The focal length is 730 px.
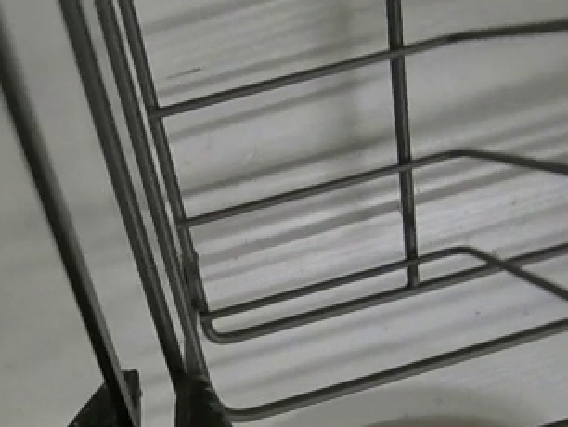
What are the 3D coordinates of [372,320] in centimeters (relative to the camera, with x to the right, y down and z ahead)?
(3.0, 3.7, 25.1)

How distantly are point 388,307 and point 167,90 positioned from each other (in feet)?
0.348

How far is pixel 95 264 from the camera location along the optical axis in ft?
0.700

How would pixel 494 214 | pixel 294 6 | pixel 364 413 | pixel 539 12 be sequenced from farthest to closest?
pixel 364 413 → pixel 494 214 → pixel 539 12 → pixel 294 6

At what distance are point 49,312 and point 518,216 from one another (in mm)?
154

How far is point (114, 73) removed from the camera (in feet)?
0.620

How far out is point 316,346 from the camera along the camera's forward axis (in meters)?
0.249

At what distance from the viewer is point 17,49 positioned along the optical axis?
0.604 ft

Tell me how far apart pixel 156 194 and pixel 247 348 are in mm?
68

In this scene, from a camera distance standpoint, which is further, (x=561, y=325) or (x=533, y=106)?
(x=561, y=325)

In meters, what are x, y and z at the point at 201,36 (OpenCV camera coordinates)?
(-0.022, -0.046, 0.197)

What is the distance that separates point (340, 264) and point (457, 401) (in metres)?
0.082

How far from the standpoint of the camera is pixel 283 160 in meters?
0.218

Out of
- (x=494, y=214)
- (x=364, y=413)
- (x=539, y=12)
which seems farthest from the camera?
(x=364, y=413)

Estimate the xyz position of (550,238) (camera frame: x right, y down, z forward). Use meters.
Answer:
(0.088, 0.009, 0.257)

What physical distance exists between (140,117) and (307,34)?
5.0cm

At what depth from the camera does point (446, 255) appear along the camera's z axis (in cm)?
24.8

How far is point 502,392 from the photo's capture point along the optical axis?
0.282 meters

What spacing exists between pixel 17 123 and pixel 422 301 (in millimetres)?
144

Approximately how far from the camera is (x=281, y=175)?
0.220 m

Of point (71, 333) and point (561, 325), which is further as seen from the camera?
point (561, 325)

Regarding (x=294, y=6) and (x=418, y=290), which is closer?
(x=294, y=6)

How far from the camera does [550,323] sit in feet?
0.896
